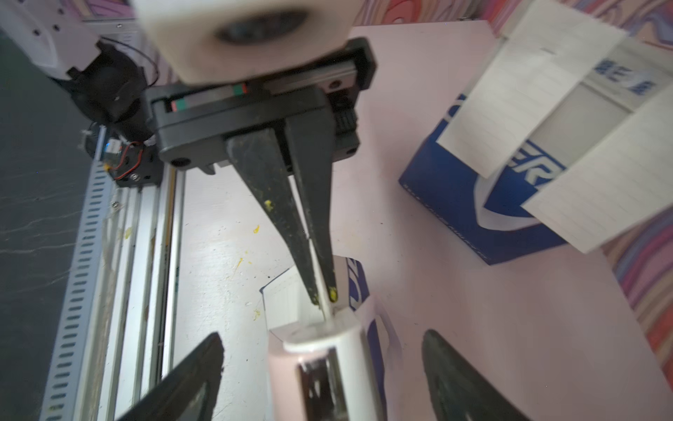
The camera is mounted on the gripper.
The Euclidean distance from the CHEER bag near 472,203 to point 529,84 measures 14.6 cm.
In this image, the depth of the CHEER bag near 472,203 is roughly 33.0 cm.
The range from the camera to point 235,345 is 33.5 cm.
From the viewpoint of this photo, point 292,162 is 10.9 cm away.
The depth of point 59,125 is 43.3 cm.
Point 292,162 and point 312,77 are 3.9 cm apart.
